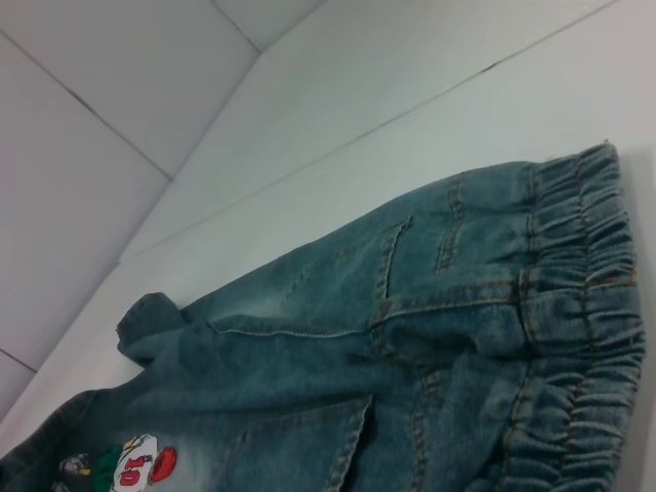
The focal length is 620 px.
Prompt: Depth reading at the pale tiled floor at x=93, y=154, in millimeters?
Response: 1004 mm

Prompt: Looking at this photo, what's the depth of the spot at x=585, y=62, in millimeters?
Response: 400 mm

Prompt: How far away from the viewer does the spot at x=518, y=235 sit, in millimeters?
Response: 290 mm

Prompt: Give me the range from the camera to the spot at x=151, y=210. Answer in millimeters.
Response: 1058 mm

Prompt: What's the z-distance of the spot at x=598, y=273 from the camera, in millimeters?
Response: 247 mm

